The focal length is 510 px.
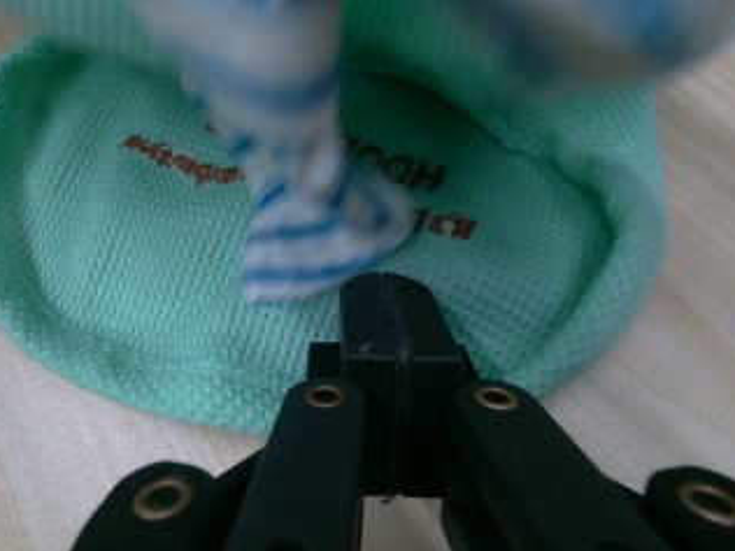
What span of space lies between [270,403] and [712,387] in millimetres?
92

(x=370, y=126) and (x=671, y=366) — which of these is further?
(x=370, y=126)

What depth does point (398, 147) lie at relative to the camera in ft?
0.438

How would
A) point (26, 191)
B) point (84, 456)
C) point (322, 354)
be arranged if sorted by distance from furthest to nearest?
point (26, 191), point (84, 456), point (322, 354)

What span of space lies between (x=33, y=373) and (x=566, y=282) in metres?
0.126

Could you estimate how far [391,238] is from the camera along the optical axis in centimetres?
10.3

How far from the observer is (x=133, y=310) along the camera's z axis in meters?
0.118

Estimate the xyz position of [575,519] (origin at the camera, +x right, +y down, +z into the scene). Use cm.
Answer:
(2.0, 2.3, 4.9)

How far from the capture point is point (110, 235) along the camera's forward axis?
12.5 cm

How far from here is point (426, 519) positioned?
92 millimetres

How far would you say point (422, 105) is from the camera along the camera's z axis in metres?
0.133

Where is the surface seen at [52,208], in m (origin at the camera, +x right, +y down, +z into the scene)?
(-0.085, -0.018, 0.129)

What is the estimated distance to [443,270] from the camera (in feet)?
0.346

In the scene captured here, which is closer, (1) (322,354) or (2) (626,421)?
(1) (322,354)

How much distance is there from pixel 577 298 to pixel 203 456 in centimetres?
8.8

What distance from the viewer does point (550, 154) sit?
0.129 m

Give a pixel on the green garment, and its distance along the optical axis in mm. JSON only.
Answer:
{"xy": [103, 277], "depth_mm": 121}

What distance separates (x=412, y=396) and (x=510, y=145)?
0.259 feet
